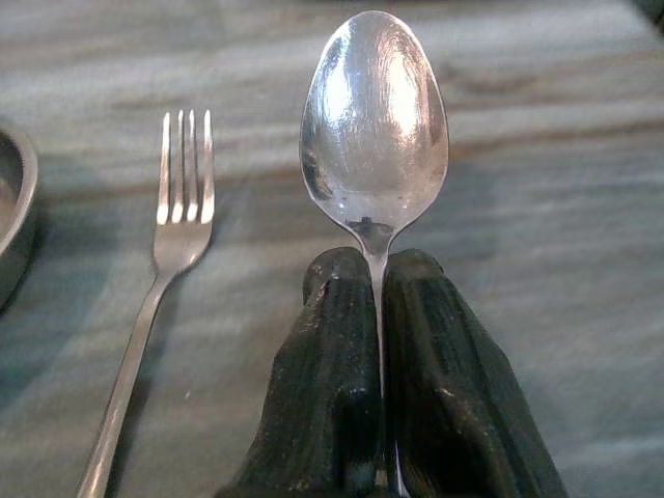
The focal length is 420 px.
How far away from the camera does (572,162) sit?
16.9 cm

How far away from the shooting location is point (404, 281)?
81 mm

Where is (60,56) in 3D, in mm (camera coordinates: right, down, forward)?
(-168, -116, 260)

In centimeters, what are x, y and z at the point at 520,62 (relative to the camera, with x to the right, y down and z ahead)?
(9.8, -9.3, 21.6)

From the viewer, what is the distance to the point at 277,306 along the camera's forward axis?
0.136m

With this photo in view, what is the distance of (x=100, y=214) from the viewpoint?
0.543 ft

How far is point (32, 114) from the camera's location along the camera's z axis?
21.9cm

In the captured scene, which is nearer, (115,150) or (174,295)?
(174,295)

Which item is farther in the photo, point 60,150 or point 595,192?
point 60,150

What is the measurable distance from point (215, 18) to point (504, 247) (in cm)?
24.2

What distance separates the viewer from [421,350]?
65 millimetres

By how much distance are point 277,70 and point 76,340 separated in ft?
0.546

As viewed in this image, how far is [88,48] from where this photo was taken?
10.43 inches

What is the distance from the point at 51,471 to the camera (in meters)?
0.110

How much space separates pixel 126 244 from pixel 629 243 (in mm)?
178

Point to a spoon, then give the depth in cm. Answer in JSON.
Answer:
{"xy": [375, 126], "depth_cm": 11.7}

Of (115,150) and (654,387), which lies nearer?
(654,387)

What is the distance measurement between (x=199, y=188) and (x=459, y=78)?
0.139 m
